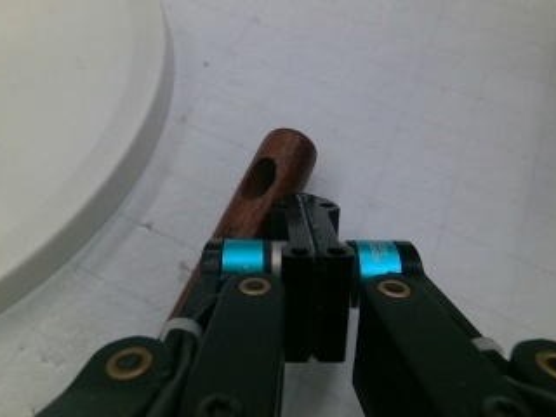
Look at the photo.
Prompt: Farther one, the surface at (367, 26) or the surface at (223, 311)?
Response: surface at (367, 26)

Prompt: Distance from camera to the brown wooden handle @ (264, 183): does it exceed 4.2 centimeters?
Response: Yes.

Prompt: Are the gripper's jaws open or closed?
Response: Closed

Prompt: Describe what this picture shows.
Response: A black robot gripper with bright blue parts is above a white surface, with a dark brown wooden rod with a hole near its end behind it and the edge of a round white object at the left.

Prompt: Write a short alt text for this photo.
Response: Robot gripper over a brown wooden rod

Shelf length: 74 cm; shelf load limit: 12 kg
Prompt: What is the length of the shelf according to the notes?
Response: 74 cm

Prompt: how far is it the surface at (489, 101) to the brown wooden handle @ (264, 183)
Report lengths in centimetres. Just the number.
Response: 10.3

